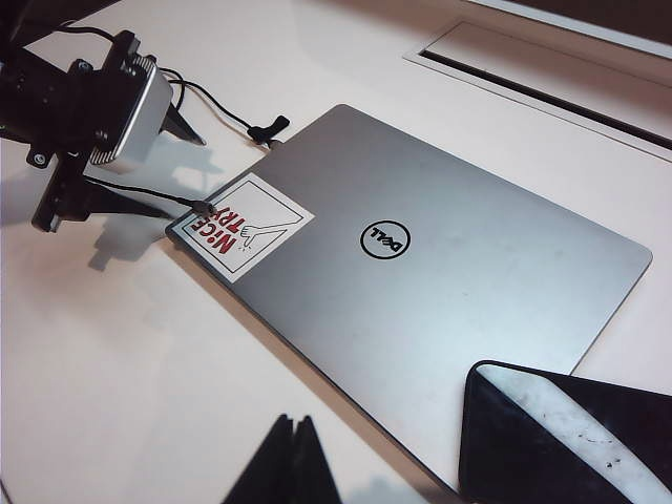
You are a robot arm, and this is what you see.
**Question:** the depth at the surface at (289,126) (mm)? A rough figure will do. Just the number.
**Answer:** 526

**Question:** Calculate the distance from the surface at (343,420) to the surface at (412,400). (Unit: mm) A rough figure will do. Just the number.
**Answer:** 49

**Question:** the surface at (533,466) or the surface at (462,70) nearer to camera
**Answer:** surface at (533,466)

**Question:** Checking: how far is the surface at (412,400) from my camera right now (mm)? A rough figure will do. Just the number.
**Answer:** 302

